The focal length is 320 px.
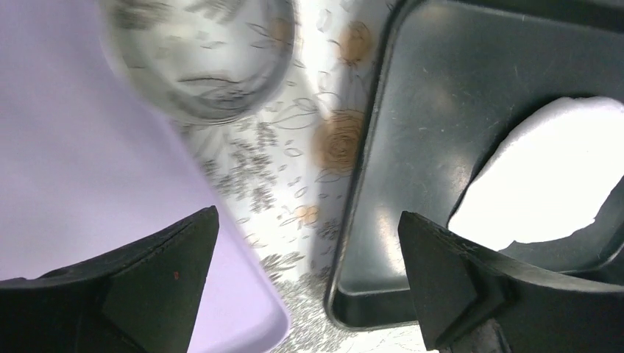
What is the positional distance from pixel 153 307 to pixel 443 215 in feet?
0.68

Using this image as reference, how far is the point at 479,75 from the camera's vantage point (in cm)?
19.0

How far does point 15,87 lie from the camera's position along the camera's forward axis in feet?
0.44

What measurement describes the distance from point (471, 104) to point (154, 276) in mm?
196

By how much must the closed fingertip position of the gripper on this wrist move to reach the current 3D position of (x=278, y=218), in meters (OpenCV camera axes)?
(-0.020, 0.006, 0.055)

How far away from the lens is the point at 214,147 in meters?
0.17

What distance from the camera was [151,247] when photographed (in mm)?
94

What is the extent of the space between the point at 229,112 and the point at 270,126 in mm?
23

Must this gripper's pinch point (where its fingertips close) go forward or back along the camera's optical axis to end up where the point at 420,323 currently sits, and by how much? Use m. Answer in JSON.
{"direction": "back", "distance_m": 0.030}

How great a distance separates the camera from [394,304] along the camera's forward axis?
25.8cm

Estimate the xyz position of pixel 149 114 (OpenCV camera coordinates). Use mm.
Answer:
(-80, -32, 153)

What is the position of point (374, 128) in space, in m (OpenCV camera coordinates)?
(0.036, -0.031, 0.188)

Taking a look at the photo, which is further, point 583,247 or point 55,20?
point 583,247

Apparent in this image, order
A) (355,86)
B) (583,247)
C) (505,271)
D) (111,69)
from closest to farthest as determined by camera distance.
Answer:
(505,271)
(111,69)
(355,86)
(583,247)

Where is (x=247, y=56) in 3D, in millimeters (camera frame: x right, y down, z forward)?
(-32, -60, 154)

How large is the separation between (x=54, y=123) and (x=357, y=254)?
19.7 cm

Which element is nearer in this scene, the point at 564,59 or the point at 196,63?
the point at 196,63

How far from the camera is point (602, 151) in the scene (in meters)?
0.23

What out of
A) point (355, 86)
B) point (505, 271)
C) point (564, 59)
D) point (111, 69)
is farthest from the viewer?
point (564, 59)

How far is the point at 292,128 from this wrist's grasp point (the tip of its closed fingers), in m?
0.06

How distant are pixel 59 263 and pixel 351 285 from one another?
193mm

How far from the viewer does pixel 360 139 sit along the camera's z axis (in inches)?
7.44

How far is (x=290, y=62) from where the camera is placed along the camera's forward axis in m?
0.16

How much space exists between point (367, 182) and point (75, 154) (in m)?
0.16

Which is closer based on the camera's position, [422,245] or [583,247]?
[422,245]

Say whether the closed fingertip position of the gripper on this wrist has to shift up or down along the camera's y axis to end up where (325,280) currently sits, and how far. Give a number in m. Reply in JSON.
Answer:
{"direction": "down", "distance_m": 0.058}

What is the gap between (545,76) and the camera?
20.1cm
